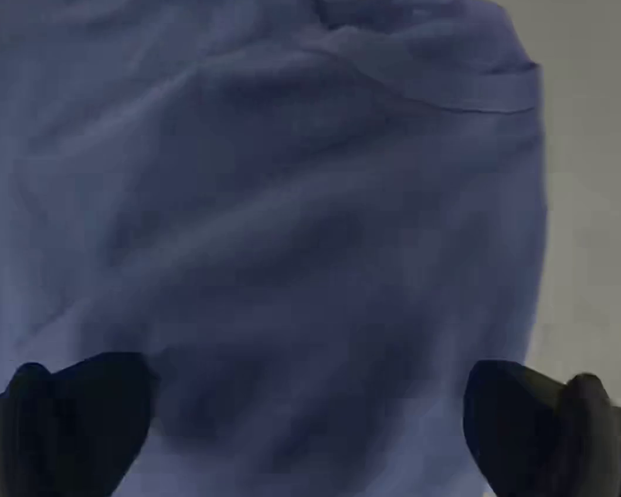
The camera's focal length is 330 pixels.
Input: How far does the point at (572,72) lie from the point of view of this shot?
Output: 0.16 meters
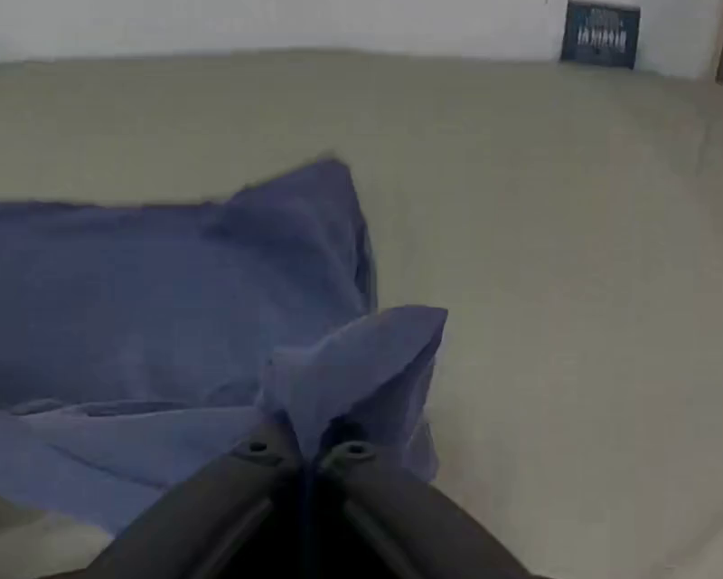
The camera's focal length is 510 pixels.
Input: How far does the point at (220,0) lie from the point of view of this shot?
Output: 0.94 meters
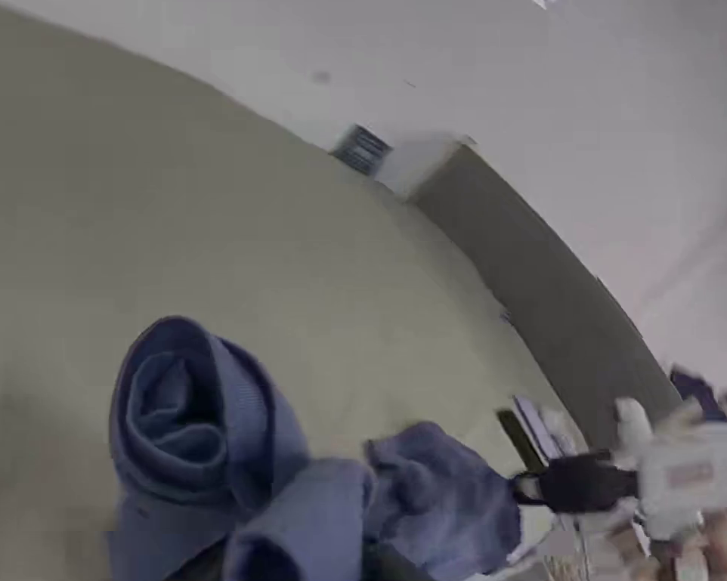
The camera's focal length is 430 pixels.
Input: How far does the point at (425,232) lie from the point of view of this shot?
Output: 1.35 meters
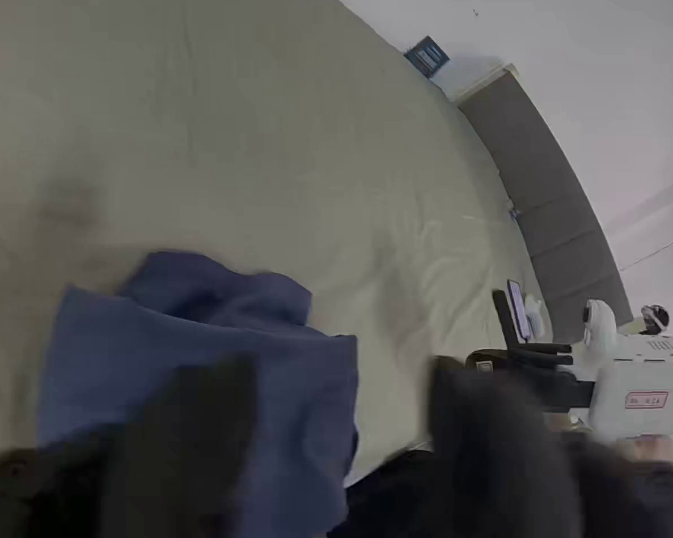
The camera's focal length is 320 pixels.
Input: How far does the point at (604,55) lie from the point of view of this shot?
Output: 1.01 meters
